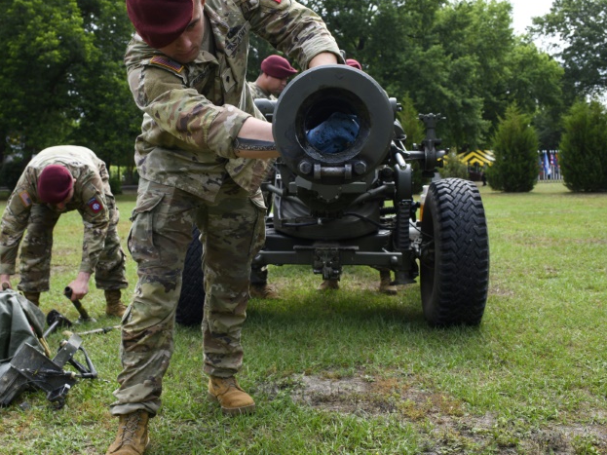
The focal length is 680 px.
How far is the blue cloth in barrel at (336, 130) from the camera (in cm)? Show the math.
Opposite edges: (306, 132), (359, 132)
Physical size ~ 17.5 cm
Size in pixels = 359 - 306 = 53 px
Depth = focal length * physical size / size in pixels = 680 * 17.5 / 53 = 224.5 cm
